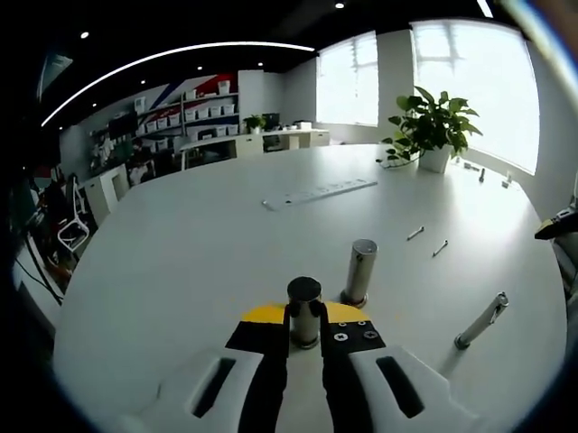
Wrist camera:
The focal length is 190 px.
Can you tell how far the metal pin at (304, 292) is from the camera, in meters? It may not be in the frame, in which case answer "not visible".
=> 0.1 m
Let me know the depth of the surface at (371, 82). (in meters)
=> 2.4 m
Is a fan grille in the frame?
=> no
Where along the depth axis is the surface at (284, 95), counting from the camera, in meters?
=> 4.9 m
